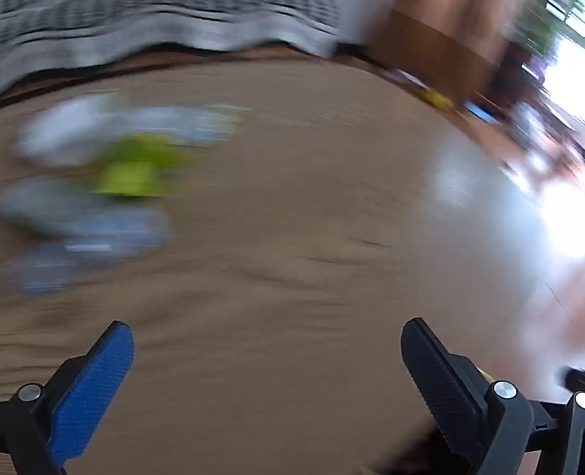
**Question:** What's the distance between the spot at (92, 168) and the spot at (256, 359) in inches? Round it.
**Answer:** 10

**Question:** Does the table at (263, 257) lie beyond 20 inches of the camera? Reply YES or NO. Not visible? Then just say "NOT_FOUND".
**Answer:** NO.

